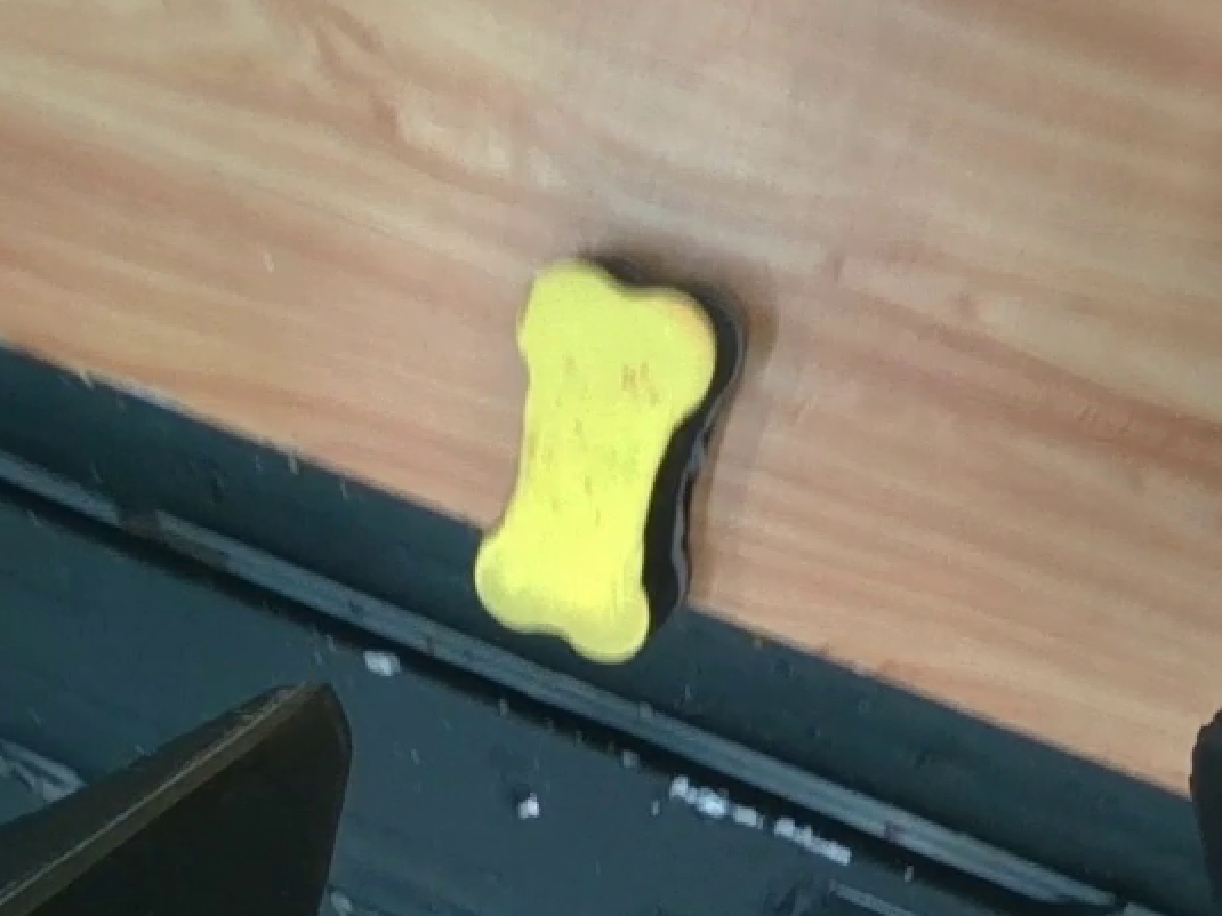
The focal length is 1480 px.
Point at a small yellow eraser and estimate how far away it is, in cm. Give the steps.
Position in the image: (615, 341)
Opposite edges: (562, 637), (632, 285)
Size in the image = √((632 − 562)² + (637 − 285)²) = 359 px
Real size ≈ 6.9 cm
Depth = focal length × real size / size in the image = 1480 × 6.9 / 359 = 28.4 cm
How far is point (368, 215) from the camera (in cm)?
29.2
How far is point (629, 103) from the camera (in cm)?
26.9
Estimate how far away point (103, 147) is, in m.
0.305
